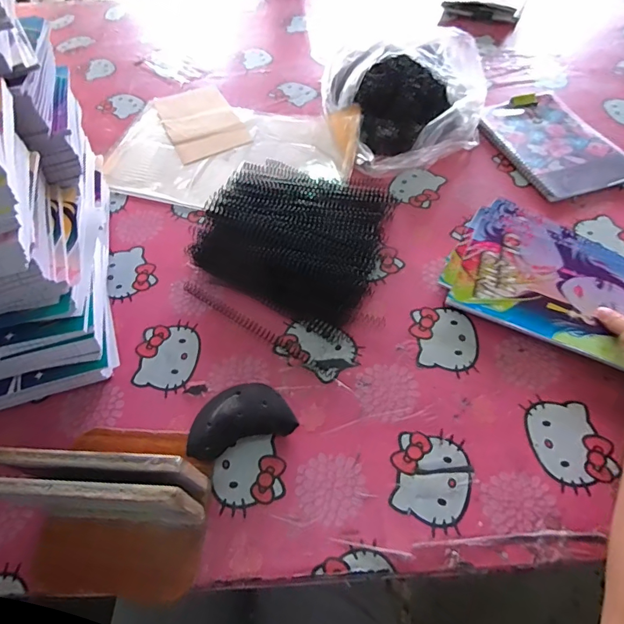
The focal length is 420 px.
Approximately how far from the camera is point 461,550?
39.7 cm

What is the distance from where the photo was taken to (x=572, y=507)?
41.5 centimetres

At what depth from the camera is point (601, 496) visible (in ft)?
1.361

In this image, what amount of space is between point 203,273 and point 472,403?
1.153ft

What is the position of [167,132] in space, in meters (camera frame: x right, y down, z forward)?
(-0.247, -0.309, 0.689)

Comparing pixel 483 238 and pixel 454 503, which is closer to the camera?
pixel 454 503

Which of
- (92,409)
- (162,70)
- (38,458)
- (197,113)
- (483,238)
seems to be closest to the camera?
(38,458)

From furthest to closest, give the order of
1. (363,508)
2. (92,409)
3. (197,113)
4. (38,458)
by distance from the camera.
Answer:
(197,113) > (92,409) > (363,508) > (38,458)

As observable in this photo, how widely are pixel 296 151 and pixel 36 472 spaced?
54.4 cm

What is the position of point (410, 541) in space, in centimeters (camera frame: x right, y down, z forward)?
(8.7, 20.3, 40.1)

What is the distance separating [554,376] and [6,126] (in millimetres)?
568

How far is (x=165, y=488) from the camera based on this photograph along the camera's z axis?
314 millimetres

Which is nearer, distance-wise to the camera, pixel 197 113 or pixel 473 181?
pixel 473 181

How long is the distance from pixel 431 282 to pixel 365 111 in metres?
0.324

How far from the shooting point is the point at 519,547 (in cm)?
39.9

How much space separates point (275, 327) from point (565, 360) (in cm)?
32.3

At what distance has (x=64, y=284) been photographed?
38.8 cm

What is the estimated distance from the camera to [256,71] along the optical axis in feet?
2.609

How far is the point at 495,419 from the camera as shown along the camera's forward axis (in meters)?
0.454

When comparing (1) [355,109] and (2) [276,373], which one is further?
(1) [355,109]

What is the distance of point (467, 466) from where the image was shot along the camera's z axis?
432 mm

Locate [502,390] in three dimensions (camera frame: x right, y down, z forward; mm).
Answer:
(201, 81, 469)

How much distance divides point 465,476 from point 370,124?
1.716 feet
